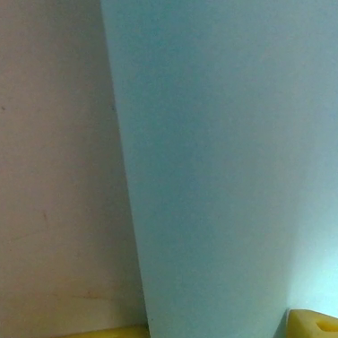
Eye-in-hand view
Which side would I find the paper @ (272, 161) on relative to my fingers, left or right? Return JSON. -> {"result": "right"}
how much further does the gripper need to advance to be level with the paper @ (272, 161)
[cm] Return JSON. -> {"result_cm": 0.7}
